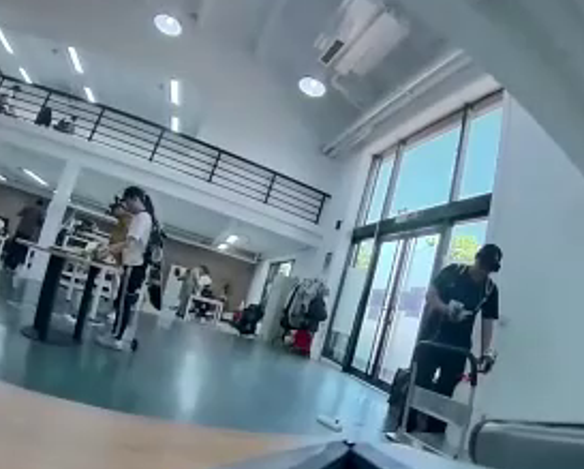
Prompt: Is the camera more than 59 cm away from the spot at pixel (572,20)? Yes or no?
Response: yes

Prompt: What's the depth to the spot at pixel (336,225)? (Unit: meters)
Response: Maybe 6.442 m.

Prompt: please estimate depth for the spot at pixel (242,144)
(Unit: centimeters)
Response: 669.4 cm.

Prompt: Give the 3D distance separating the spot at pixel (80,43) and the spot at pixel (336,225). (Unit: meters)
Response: roughly 6.251 m

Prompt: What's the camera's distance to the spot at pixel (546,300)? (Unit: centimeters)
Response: About 216.7 cm from the camera.

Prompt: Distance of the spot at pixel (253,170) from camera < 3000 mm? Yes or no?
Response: no

